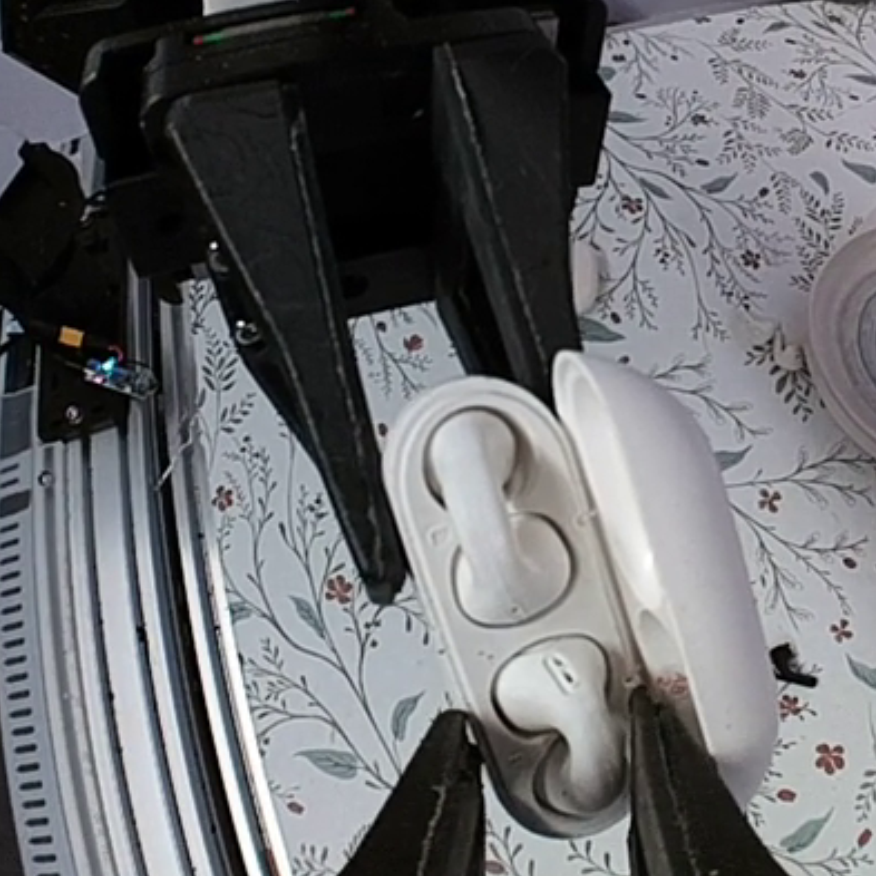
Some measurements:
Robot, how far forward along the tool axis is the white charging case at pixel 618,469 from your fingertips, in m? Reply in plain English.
Only counting the approach direction, the white charging case at pixel 618,469 is forward of the fingertip plane by 0.010 metres.
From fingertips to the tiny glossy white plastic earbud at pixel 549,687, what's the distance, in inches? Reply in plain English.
The separation between the fingertips and the tiny glossy white plastic earbud at pixel 549,687 measures 0.6 inches.
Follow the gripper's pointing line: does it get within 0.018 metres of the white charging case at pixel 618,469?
No
